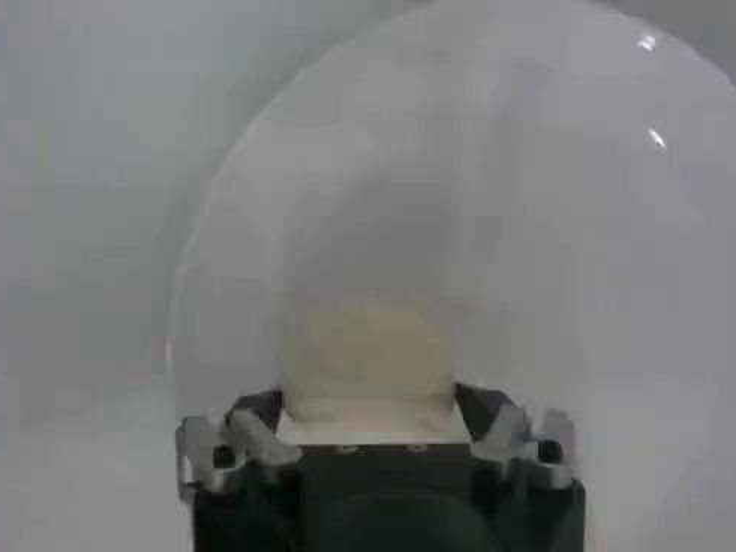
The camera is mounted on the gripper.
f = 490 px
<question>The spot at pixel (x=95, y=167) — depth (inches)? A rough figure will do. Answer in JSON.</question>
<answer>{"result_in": 8}</answer>
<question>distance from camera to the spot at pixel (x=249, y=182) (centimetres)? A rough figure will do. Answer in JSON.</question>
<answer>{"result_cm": 21}</answer>
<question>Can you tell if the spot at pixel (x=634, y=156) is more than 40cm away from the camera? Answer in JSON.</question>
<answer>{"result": false}</answer>
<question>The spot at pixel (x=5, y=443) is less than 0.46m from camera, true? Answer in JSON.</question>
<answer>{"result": true}</answer>
